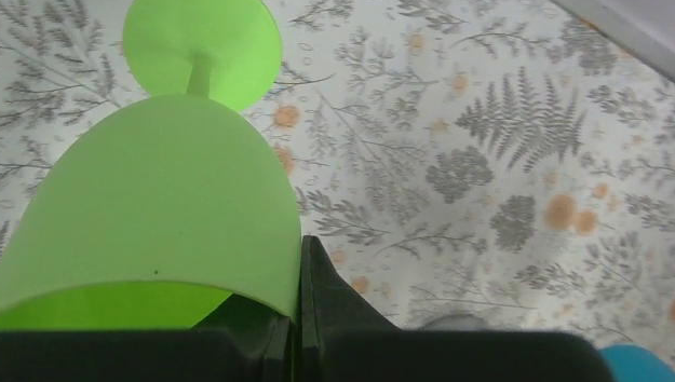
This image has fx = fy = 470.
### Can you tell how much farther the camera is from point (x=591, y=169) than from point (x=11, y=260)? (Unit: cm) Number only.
42.9

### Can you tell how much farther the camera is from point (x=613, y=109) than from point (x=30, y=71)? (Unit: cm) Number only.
20.4

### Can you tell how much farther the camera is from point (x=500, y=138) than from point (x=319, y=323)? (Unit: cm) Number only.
38.4

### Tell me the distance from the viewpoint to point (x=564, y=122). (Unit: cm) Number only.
48.8

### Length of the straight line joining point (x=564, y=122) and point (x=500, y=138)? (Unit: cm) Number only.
8.0

